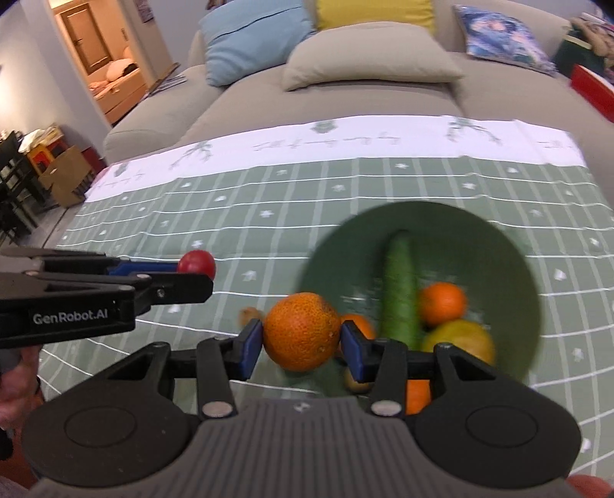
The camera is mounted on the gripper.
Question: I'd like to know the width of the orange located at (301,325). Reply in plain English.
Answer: That'd be about 4.0cm.

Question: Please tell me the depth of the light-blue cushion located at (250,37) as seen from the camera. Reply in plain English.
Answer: I'd estimate 78.9cm.

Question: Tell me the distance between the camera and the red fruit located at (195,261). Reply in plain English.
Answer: Roughly 17.2cm from the viewpoint.

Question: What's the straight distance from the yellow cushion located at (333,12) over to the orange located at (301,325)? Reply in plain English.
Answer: Approximately 109.3cm.

